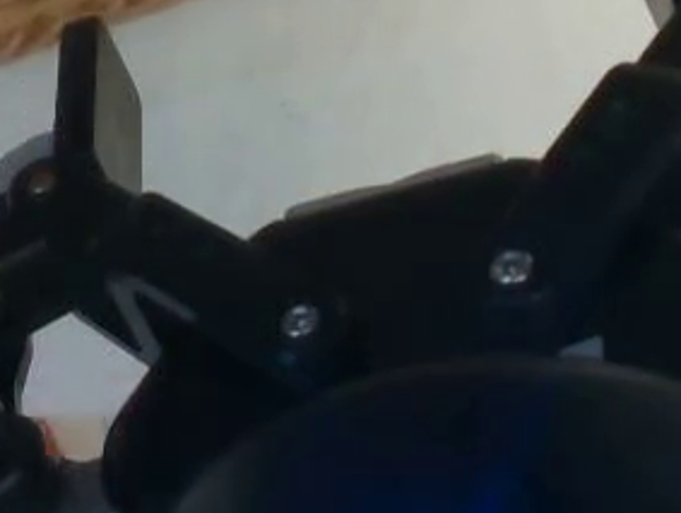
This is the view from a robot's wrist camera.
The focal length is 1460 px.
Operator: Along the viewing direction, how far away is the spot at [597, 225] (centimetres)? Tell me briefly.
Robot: That's 14.1 centimeters.
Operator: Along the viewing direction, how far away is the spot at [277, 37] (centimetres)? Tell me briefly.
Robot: I'd estimate 41.2 centimeters.
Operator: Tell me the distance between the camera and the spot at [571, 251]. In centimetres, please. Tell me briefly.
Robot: The camera is 13.9 centimeters from the spot at [571, 251].
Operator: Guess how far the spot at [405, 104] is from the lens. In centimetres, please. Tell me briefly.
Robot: Depth: 43.0 centimeters.
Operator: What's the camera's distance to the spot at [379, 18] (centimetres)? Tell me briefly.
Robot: I'd say 41.2 centimeters.
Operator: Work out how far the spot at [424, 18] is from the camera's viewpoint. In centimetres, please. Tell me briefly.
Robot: 41.4 centimeters from the camera.
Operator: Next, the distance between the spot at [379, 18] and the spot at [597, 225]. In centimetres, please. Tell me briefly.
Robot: I get 27.9 centimeters.
